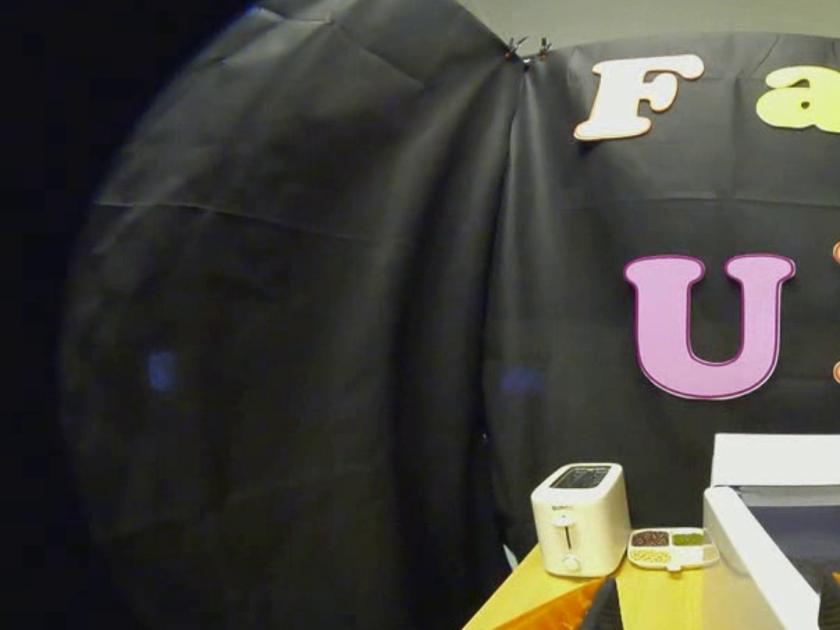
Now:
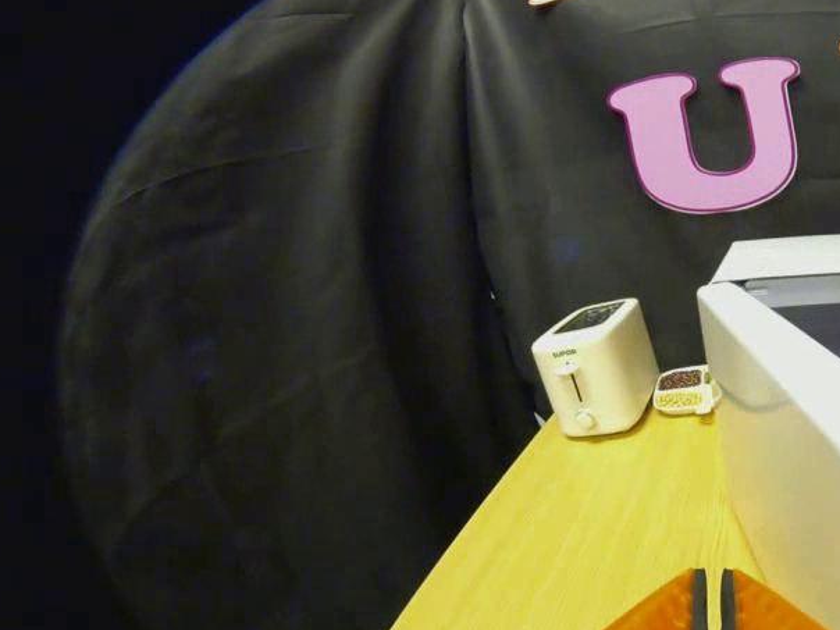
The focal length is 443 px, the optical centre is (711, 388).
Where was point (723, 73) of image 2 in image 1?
[729, 265]
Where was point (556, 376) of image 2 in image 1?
[552, 525]
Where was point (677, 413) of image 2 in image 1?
[649, 567]
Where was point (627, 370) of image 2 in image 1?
[611, 528]
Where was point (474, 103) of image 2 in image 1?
[507, 241]
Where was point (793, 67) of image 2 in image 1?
[789, 267]
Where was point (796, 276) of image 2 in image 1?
[775, 485]
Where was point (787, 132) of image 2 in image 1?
[773, 333]
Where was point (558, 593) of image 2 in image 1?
out of view
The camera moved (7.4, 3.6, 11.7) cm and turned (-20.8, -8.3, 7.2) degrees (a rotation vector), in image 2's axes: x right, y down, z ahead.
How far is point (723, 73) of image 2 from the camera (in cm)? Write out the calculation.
Same point in image 1: (729, 265)
Lens distortion: too large to triangulate
Depth by eye: about 54.4 cm
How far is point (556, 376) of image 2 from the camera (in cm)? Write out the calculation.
Same point in image 1: (552, 525)
Lens distortion: too large to triangulate
Depth by eye: about 57.5 cm
